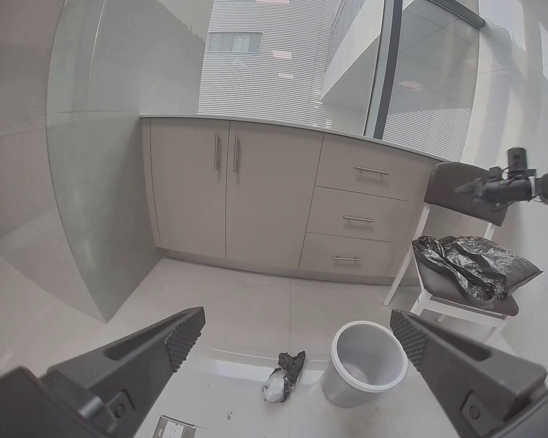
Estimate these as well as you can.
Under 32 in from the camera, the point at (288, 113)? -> No
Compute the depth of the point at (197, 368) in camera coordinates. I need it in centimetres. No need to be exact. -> 60 cm
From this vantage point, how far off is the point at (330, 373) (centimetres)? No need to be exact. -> 49 cm
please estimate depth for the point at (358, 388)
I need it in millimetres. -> 382 mm
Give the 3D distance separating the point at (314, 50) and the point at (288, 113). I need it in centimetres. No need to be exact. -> 45 cm
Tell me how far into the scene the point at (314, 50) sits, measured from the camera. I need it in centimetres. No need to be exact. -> 100 cm
